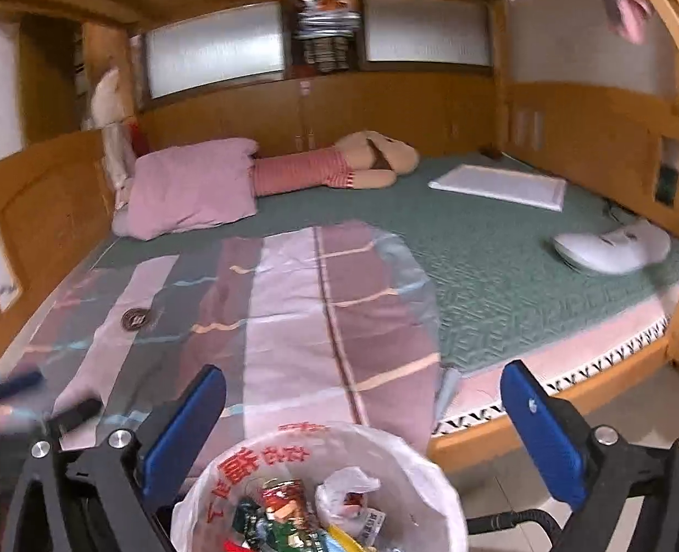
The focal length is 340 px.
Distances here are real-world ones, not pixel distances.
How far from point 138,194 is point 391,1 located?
1.499 meters

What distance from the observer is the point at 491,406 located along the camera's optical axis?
40.7cm

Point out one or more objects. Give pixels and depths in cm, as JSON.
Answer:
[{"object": "bed", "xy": [508, 255], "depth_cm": 72.3}, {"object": "trash bin", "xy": [442, 486], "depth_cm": 25.3}]

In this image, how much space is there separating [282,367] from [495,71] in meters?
1.833

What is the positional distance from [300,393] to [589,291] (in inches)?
23.25

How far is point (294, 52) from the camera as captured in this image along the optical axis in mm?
1447

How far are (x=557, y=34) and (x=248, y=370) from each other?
5.691 ft

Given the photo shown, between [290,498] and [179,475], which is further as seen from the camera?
[290,498]

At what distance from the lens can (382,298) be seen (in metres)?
0.628

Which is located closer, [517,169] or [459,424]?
[459,424]

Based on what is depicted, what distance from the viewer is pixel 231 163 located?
1.208 meters

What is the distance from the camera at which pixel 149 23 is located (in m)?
1.092

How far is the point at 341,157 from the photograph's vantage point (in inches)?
51.50

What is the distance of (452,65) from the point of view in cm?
148.2

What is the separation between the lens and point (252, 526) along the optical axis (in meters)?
0.291

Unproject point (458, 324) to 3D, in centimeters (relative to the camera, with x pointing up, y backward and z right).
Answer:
(-8.2, -54.6, 20.2)

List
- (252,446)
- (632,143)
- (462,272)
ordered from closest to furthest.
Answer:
1. (252,446)
2. (462,272)
3. (632,143)

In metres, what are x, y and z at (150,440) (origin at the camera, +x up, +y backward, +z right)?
(-0.045, -0.075, -0.053)
